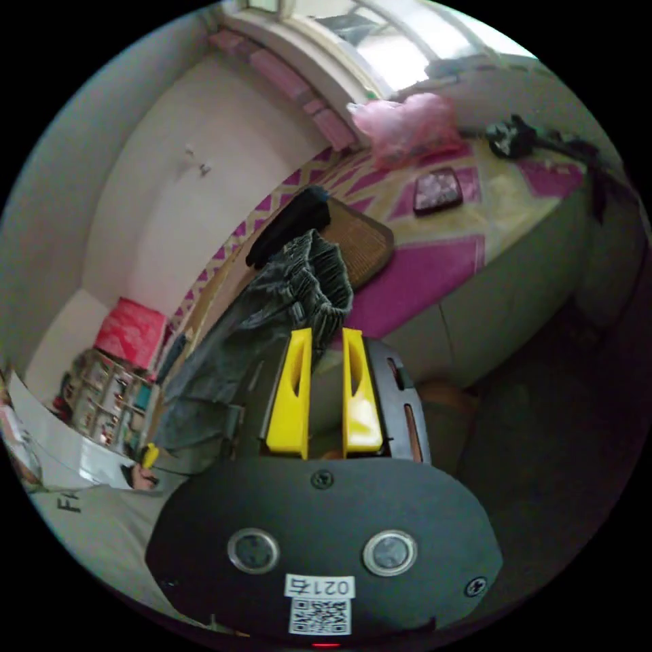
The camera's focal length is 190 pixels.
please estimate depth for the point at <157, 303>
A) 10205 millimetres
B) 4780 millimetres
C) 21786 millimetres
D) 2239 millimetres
D
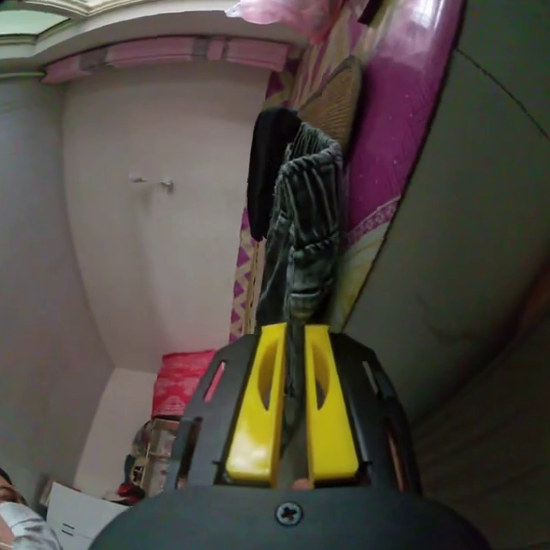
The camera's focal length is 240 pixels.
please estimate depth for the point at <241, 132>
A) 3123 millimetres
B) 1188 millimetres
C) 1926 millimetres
C
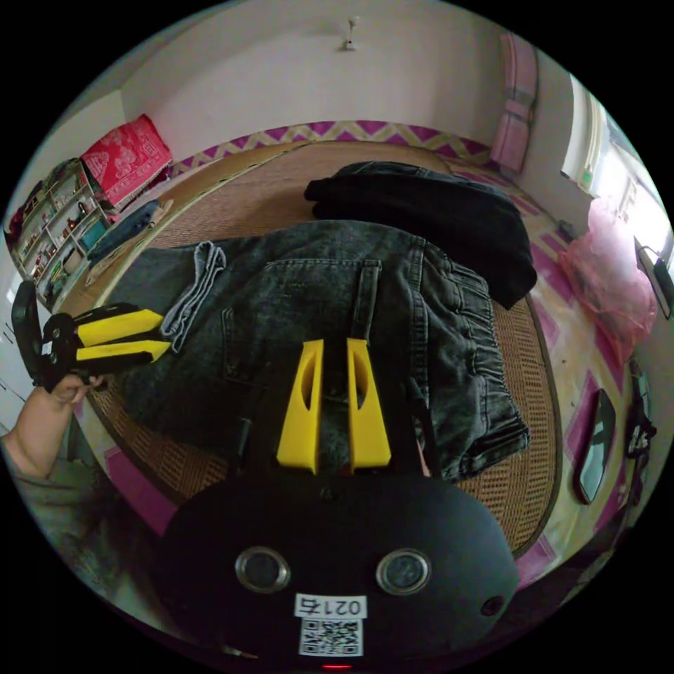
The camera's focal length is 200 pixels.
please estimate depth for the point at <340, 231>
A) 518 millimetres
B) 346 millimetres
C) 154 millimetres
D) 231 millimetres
D
